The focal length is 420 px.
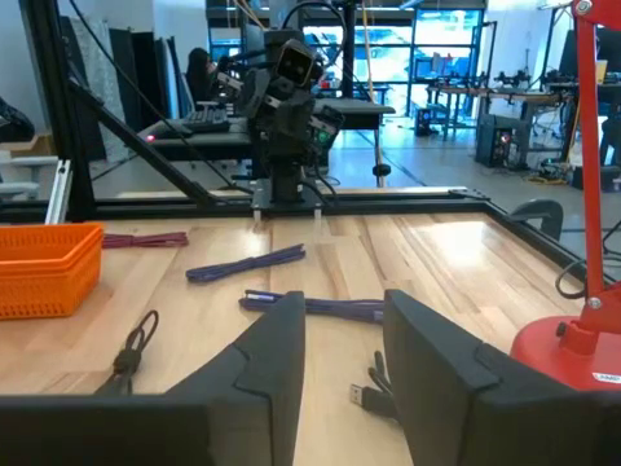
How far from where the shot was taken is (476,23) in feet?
15.729

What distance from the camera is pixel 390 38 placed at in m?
4.905

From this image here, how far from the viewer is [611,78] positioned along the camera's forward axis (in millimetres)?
4143

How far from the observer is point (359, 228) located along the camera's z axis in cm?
69.9

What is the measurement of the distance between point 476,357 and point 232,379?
0.040 meters

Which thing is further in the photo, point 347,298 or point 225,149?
point 225,149

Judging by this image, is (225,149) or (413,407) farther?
(225,149)

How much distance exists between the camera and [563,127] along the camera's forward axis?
4624mm

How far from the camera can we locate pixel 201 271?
52.4 cm

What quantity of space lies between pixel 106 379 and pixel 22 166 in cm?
227.2

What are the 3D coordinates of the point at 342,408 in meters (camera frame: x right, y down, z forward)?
(0.025, 0.136, 0.325)

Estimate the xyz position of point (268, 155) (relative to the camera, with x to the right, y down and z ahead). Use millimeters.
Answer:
(-73, -132, 724)

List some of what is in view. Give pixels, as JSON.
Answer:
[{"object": "black cable", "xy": [135, 350]}]

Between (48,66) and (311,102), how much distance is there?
0.425 m

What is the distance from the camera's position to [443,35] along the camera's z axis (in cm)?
485.9

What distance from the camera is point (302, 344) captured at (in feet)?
0.273

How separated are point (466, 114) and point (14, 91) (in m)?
5.277

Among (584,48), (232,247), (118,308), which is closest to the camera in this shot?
(584,48)
